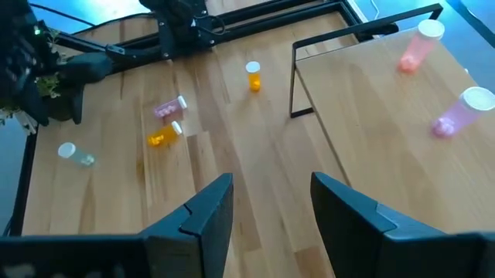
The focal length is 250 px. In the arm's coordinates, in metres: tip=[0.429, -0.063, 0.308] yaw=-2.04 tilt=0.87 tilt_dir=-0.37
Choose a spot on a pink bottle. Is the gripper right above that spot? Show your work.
Pink bottle: pixel (475, 103)
Spot straight below the gripper: (285, 249)
Gap right in the picture ≈ 0.183 m
Gap up in the picture ≈ 0.103 m
Picture right, in the arm's axes = (cos(yaw), sin(yaw)) = (cos(-2.04), sin(-2.04)) = (-0.452, -0.892)
Picture up, in the arm's axes = (-sin(yaw), cos(yaw)) = (0.892, -0.452)
Move = gap right * picture right + gap up * picture up = 0.183 * (-0.452, -0.892) + 0.103 * (0.892, -0.452) = (0.009, -0.210) m
Goal = tip + move = (0.429, -0.063) + (0.009, -0.210) = (0.438, -0.273) m
Length of the move = sqrt(0.009^2 + (-0.210)^2) = 0.210 m
Lined up (within 0.02 m)? 0.210 >= 0.02, so no
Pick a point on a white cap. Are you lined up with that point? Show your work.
White cap: pixel (430, 27)
Spot straight below the gripper: (285, 249)
Gap right in the picture ≈ 0.175 m
Gap up in the picture ≈ 0.204 m
Picture right, in the arm's axes = (cos(yaw), sin(yaw)) = (cos(-2.04), sin(-2.04)) = (-0.452, -0.892)
Picture up, in the arm's axes = (-sin(yaw), cos(yaw)) = (0.892, -0.452)
Move = gap right * picture right + gap up * picture up = 0.175 * (-0.452, -0.892) + 0.204 * (0.892, -0.452) = (0.103, -0.248) m
Goal = tip + move = (0.429, -0.063) + (0.103, -0.248) = (0.532, -0.311) m
Length of the move = sqrt(0.103^2 + (-0.248)^2) = 0.269 m
Lined up (within 0.02 m)? 0.269 >= 0.02, so no
